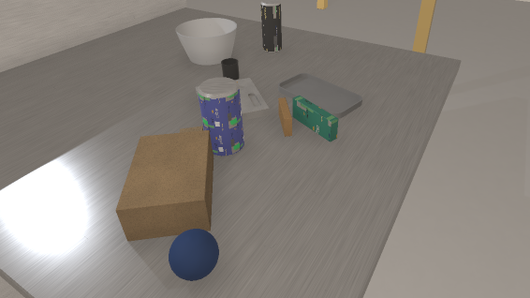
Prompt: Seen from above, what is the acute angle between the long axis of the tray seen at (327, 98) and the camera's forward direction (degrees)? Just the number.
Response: 39

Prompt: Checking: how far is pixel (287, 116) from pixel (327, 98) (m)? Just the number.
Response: 0.156

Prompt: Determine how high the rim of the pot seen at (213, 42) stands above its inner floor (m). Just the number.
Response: 0.078

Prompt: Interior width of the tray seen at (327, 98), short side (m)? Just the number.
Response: 0.089

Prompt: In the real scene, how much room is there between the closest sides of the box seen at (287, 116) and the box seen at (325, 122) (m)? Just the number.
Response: 0.012

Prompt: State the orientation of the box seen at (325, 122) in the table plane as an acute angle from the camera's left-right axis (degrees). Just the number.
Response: 55

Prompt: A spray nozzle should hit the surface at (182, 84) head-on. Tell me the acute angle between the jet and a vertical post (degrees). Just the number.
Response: 0

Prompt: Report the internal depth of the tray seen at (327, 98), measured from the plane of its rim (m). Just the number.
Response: 0.010

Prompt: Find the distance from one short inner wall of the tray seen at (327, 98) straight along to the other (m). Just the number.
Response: 0.174

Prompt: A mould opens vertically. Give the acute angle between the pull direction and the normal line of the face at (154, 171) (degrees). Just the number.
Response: 0

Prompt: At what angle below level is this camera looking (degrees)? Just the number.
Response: 38

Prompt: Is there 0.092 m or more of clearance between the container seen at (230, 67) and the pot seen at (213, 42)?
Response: no

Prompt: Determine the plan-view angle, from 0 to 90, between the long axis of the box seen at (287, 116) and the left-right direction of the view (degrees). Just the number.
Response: 84

